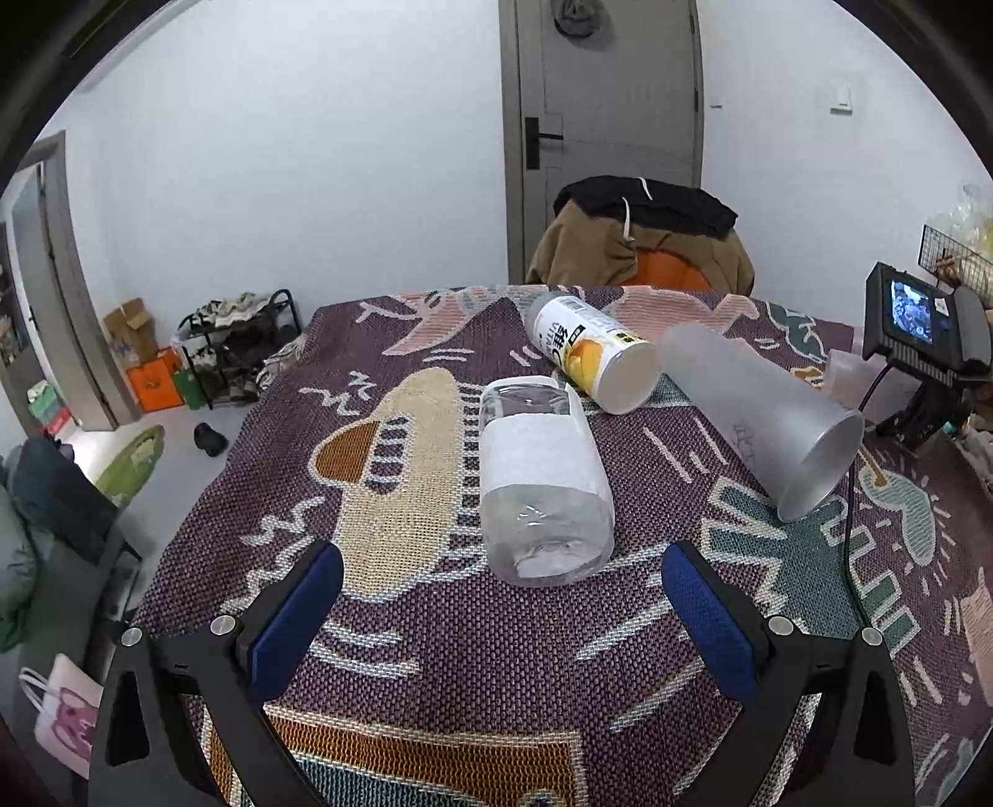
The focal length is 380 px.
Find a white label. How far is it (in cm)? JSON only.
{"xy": [540, 478], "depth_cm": 16.0}
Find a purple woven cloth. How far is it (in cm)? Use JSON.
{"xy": [435, 652], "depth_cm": 15.6}
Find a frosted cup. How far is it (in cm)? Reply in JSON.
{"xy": [764, 410], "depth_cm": 20.0}
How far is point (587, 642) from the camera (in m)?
0.16
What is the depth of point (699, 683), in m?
0.13
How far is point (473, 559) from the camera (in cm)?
19.7
